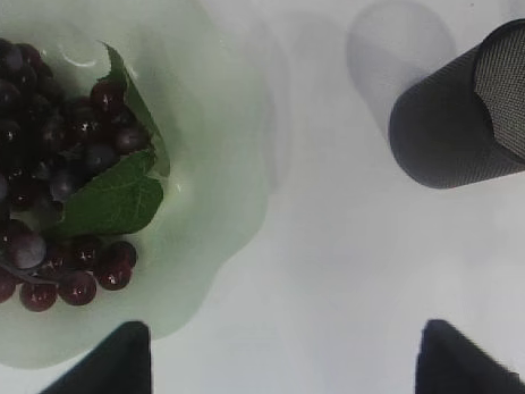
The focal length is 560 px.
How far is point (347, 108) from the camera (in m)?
0.388
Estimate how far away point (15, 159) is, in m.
0.281
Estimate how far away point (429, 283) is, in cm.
39.2
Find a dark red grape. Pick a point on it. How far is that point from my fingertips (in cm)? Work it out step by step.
Where the fingertips would meet: at (285, 359), depth ≈ 12.0 cm
Dark red grape: at (76, 290), depth ≈ 29.3 cm
Forward = object depth - fingertip depth = 29.3 - 12.0 = 17.3 cm
Right of the fingertips ≈ -10.6 cm
Down from the fingertips ≈ 0.9 cm
Straight-line distance = √(forward² + right² + down²) = √(17.3² + (-10.6)² + 0.9²) = 20.3 cm
